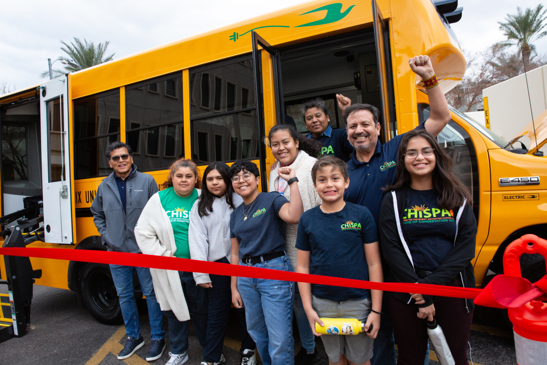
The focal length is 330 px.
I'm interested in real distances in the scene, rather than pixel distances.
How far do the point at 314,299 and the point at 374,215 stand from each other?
63cm

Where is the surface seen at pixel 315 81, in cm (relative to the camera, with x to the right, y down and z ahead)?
(66, -157, 512)

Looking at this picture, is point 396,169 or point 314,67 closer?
point 396,169

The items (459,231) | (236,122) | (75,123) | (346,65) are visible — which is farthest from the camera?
(346,65)

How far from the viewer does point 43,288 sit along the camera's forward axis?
5953mm

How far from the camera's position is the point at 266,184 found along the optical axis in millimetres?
2918

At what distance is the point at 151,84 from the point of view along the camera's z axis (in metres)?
3.49

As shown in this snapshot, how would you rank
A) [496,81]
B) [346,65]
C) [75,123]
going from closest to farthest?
[75,123] → [346,65] → [496,81]

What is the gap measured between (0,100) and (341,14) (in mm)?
4403

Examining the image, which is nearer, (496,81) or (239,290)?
(239,290)

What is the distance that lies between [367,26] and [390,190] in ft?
4.89

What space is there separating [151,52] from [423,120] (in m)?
2.82

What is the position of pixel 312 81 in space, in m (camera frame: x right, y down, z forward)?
(0.61, -1.57, 5.18)

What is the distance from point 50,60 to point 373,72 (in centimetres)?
1648

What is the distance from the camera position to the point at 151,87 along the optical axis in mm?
3482

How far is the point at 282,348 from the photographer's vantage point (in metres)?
2.16

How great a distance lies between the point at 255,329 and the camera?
7.76ft

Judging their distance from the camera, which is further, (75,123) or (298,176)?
(75,123)

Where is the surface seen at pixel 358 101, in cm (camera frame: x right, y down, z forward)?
(136, -130, 532)

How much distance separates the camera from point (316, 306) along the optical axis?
77.5 inches

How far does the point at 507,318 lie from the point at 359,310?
179 cm

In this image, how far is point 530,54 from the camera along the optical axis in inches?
89.5

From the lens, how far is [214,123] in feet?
10.4
